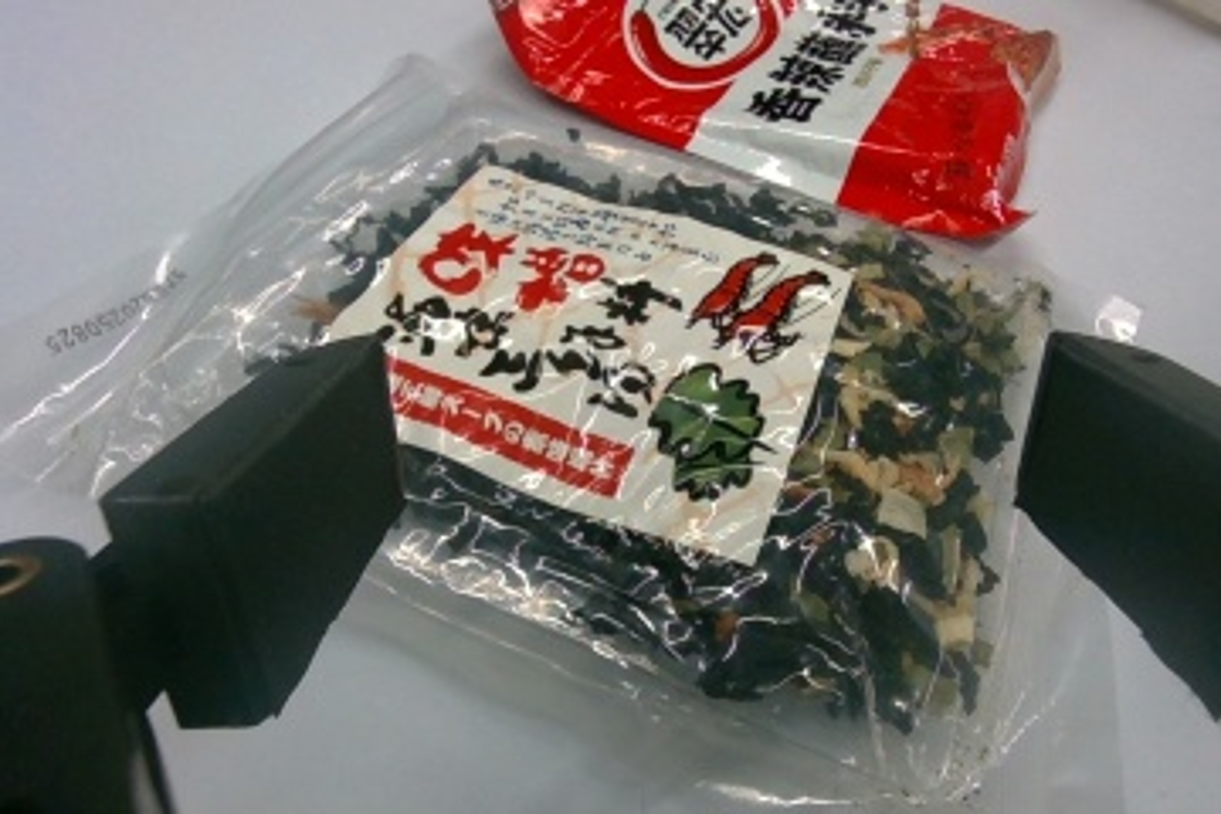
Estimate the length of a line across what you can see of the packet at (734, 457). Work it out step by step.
True size ≈ 28.0 cm
Edge pixels: (186, 238), (1099, 604)
Size in pixels = √((1099 − 186)² + (604 − 238)²) = 984 px
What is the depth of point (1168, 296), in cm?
24.8
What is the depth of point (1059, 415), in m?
0.09
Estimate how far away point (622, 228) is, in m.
0.22
